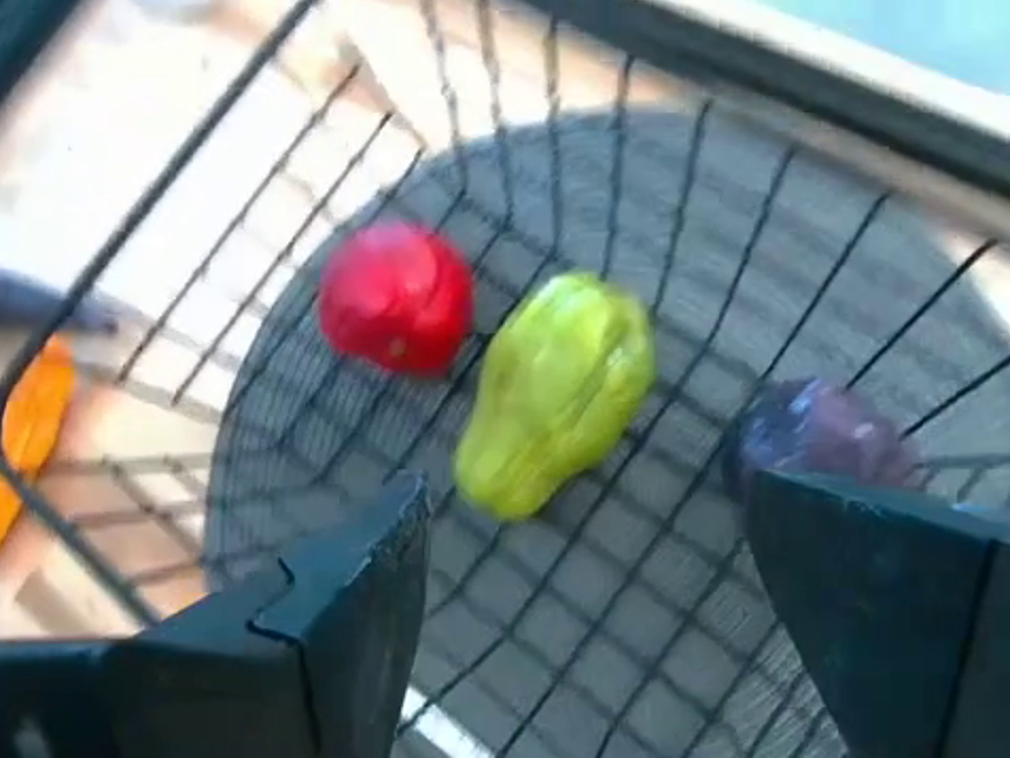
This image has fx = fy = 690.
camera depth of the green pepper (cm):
25.8
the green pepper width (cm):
6.3
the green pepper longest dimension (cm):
10.3
